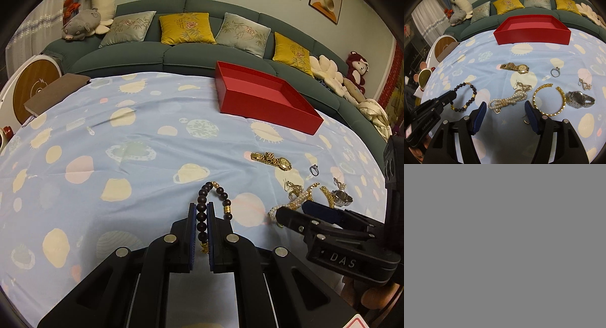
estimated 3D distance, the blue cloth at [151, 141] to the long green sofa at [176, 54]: 32.0 inches.
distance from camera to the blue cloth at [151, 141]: 8.1 inches.
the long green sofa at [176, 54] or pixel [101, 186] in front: Pixel [101, 186].
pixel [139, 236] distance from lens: 4.9 inches.
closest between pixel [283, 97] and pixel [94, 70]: Pixel [283, 97].
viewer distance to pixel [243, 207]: 6.5 inches.
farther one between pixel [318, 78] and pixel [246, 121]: Pixel [318, 78].
